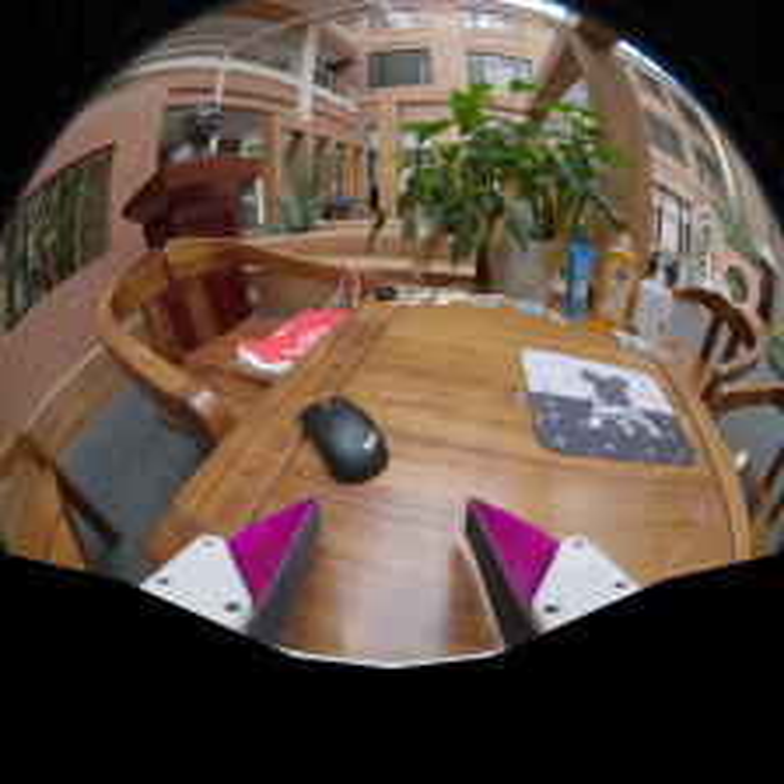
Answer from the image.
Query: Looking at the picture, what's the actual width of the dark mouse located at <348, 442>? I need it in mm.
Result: Around 51 mm across.
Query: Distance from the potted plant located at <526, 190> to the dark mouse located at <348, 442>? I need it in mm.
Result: Close to 1085 mm.
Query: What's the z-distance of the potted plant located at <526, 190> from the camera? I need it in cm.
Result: 83.4 cm from the camera.
